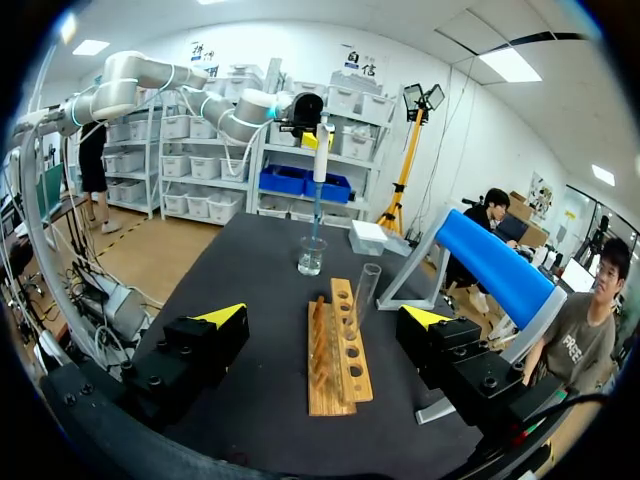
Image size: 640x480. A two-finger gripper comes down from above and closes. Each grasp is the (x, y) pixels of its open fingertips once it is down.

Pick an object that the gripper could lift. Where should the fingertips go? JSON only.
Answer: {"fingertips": [[294, 250], [328, 256]]}

